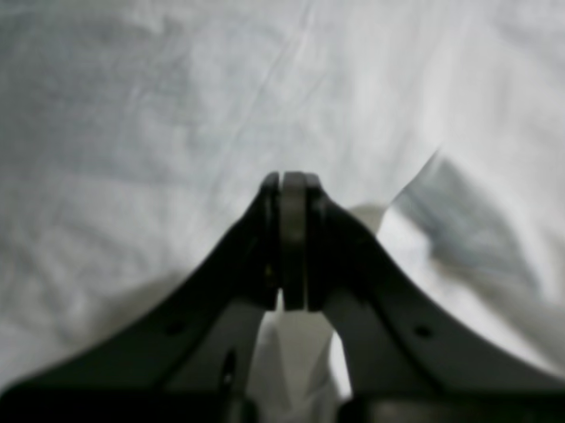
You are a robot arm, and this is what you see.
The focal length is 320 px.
Question: Could you figure out which of point (407, 309) and point (525, 131) is farther away?
Answer: Point (525, 131) is the more distant one.

Question: At what distance from the camera does point (229, 161) appear?
Answer: It's roughly 203 mm from the lens.

Question: Distance from camera: which is greater, point (517, 292) or point (358, 97)?
Answer: Point (358, 97) is more distant.

Question: Estimate the distance that separates point (452, 263) and point (407, 309).
Answer: My estimate is 106 mm.

Question: From the camera, how far is point (452, 263)?
Answer: About 149 mm from the camera.

Question: So how far away from us is point (34, 210) in this picture?
Answer: It's roughly 221 mm from the lens.

Question: How far are point (229, 161) and point (358, 97) from each other?
Answer: Around 89 mm.

